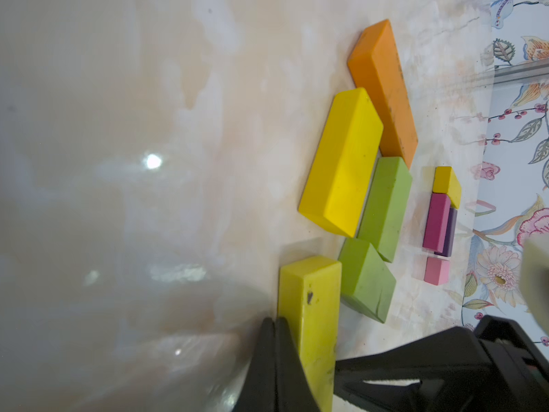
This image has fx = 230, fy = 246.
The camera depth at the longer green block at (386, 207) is 6 inches.
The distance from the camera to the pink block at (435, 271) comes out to 11 inches.
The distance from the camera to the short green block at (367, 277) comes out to 5 inches.
